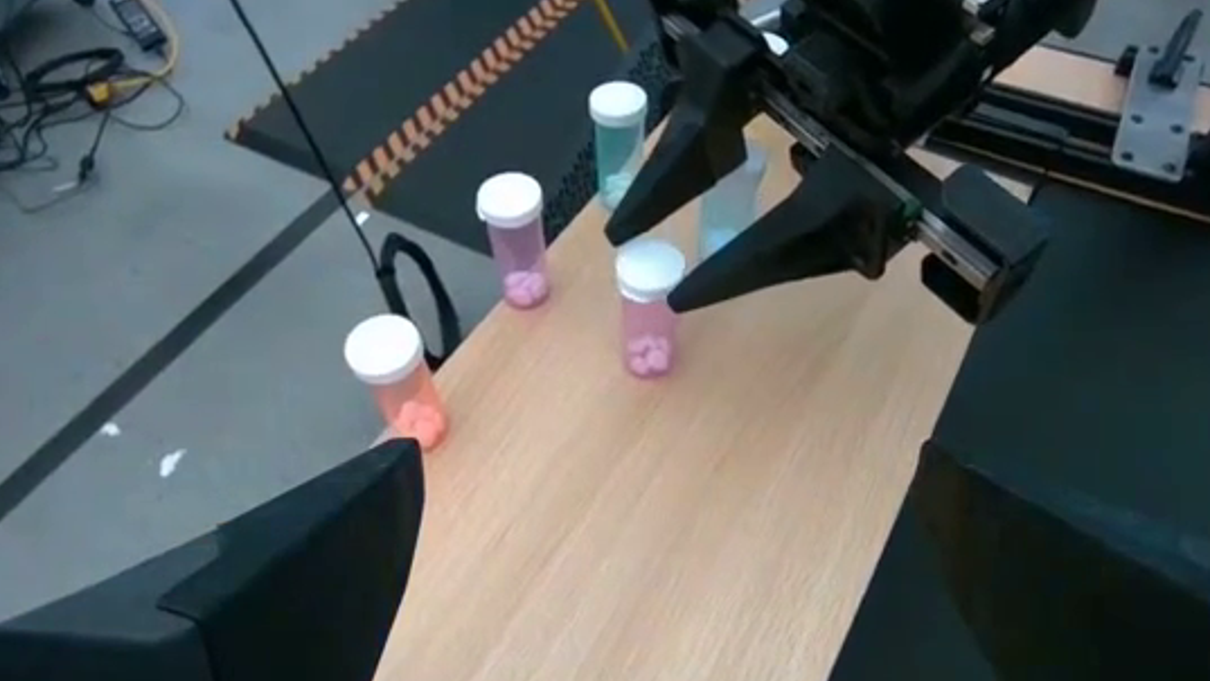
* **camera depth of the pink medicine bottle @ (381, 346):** 255 mm
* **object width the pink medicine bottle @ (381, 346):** 22 mm
